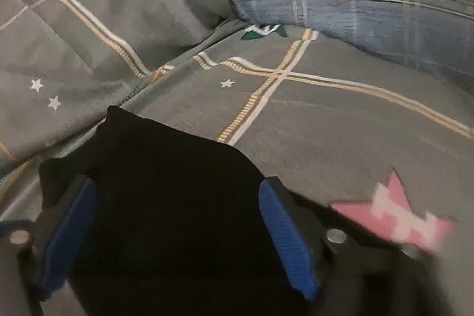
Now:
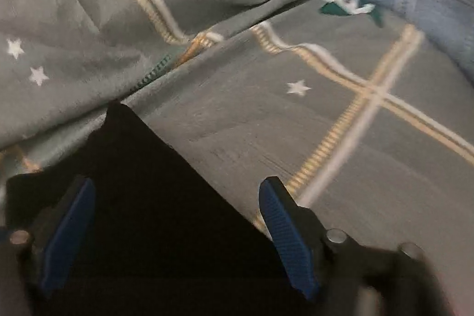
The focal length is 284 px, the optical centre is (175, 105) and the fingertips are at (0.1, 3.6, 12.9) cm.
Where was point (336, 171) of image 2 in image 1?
[256, 115]
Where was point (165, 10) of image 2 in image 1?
[134, 55]
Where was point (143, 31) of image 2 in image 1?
[122, 69]
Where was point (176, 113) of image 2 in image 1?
[151, 113]
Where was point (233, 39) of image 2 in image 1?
[182, 65]
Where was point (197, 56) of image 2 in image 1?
[160, 78]
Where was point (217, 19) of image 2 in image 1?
[170, 58]
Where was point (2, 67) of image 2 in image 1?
[26, 99]
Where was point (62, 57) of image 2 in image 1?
[71, 88]
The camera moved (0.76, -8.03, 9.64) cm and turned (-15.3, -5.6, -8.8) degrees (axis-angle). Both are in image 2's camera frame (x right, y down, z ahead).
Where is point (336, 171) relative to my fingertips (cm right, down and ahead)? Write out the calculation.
Same point in image 1: (256, 115)
Lens distortion: large, but it mostly cancels out here
Corrected for the turn = (256, 115) rotated by (15.3, 5.6, 8.8) degrees = (292, 53)
Disparity in y = 53 - 171 = -118 px
Pixels from centre = 53 - 105 = -52 px
Depth = (focal length * move down - pixels from centre * move ahead) / disparity = (284 * (-8.03) - (-52) * 9.64) / (-118) = (-2280.52 - (-501.28)) / (-118) = -1779.24 / (-118) = 15.1 cm
Right of the camera ~ 9.9 cm
Down from the camera ~ 4.1 cm
Offset = (right, down, depth) - fingertips = (9.9, 4.1, 15.1) - (0.1, 3.6, 12.9) = (9.8, 0.5, 2.2) cm
Is that point where the fingertips would close? no
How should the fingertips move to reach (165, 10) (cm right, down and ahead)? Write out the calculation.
Same point in image 1: (134, 55)
Lens distortion: small
Corrected for the turn = (134, 55) rotated by (15.3, 5.6, 8.8) degrees = (175, -32)
Disparity in y = -32 - 10 = -42 px
Pixels from centre = -32 - 105 = -137 px
Depth = (focal length * move down - pixels from centre * move ahead) / disparity = (284 * (-8.03) - (-137) * 9.64) / (-42) = (-2280.52 - (-1320.68)) / (-42) = -959.84 / (-42) = 22.9 cm
Right of the camera ~ -0.9 cm
Down from the camera ~ -7.9 cm
Offset = (right, down, depth) - fingertips = (-0.9, -7.9, 22.9) - (0.1, 3.6, 12.9) = (-1.0, -11.5, 10.0) cm
Is that point where the fingertips would close? no
